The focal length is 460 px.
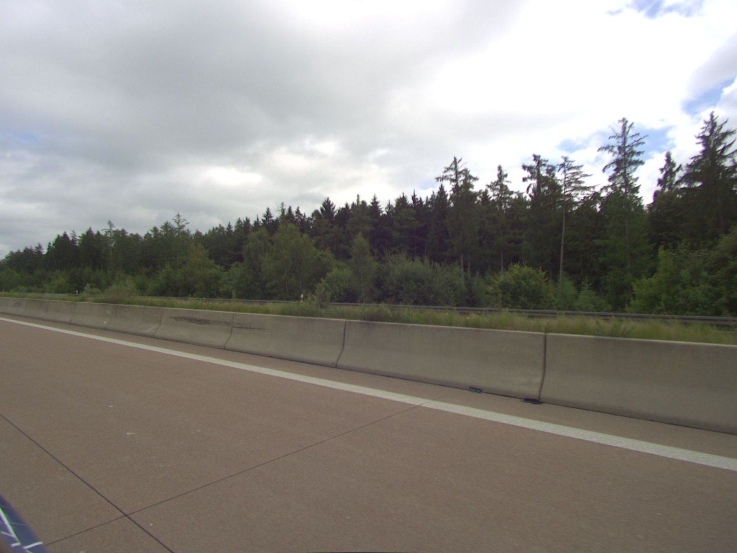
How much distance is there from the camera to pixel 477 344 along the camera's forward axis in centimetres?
642

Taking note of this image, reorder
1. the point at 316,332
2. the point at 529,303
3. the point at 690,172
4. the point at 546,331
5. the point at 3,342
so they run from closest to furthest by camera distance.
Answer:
the point at 546,331 < the point at 316,332 < the point at 3,342 < the point at 529,303 < the point at 690,172

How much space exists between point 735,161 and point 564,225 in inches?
916

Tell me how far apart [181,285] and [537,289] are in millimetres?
62409

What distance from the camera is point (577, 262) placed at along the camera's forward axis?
234 ft

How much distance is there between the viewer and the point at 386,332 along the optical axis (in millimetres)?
7442

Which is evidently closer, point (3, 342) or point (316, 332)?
point (316, 332)

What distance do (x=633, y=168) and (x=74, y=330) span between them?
225 ft

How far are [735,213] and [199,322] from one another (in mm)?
76381

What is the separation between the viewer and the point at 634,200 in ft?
205

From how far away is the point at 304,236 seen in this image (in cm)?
6388

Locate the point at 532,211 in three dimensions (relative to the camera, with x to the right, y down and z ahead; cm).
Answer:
(2756, -1053, 7759)

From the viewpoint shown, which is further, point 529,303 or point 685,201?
point 685,201

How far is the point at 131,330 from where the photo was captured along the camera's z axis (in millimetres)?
13376

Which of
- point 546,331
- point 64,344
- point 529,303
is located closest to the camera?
point 546,331

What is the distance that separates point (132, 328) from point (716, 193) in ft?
249

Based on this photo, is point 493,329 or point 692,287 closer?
point 493,329

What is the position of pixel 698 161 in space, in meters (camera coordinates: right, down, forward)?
(47.50, -16.14, 67.02)

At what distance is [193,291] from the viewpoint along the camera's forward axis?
256 ft

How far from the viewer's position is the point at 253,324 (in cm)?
979

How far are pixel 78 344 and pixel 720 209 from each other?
7713cm

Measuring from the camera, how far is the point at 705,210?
63.5 metres

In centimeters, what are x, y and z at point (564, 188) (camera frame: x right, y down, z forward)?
(3094, -1355, 7320)
